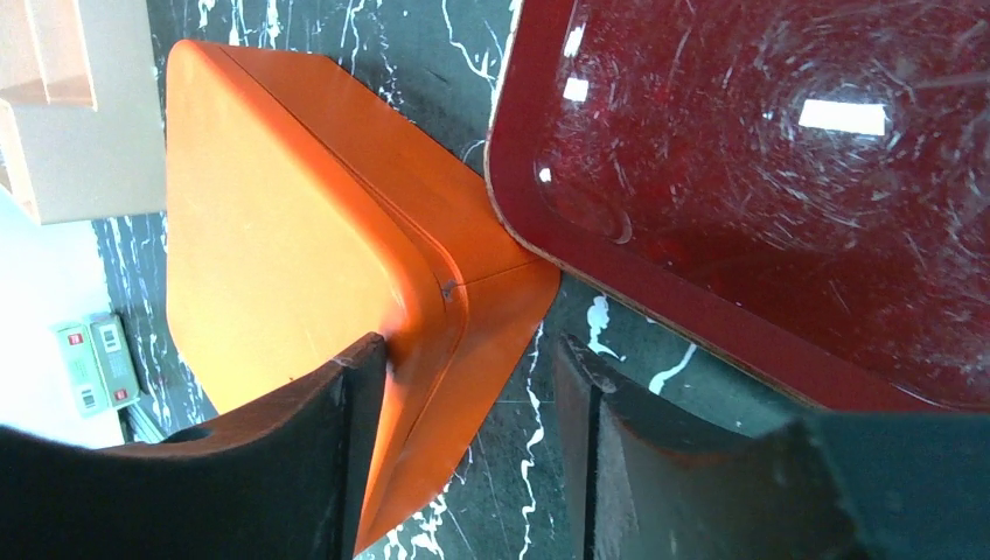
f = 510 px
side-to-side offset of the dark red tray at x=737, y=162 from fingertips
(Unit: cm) 7.5 to the right
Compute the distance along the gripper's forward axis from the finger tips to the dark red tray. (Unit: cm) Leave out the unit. 3.3
